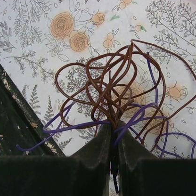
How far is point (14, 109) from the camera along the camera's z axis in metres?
0.295

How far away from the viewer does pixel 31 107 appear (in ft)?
0.901

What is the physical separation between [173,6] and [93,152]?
7.84 inches

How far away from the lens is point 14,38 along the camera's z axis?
0.307 meters

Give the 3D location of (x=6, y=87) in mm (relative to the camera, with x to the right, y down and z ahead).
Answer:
(-145, -17, 309)

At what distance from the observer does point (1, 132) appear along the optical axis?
0.298 m

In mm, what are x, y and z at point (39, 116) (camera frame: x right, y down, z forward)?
(-80, 25, 266)

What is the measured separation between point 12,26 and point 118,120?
266 mm

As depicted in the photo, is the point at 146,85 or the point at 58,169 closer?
the point at 58,169

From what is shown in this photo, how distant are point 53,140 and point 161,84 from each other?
158 millimetres

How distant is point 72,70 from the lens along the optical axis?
25.3cm

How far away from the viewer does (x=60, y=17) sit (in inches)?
10.71

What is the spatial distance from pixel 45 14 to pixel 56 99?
132 millimetres

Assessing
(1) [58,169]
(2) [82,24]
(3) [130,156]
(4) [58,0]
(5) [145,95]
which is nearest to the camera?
(1) [58,169]

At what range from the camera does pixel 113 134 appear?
4.70 inches

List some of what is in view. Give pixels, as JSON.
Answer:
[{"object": "brown wires", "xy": [107, 80]}, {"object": "purple wire", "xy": [173, 133]}]

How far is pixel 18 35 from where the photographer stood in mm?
304

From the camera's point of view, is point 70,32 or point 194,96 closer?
point 194,96
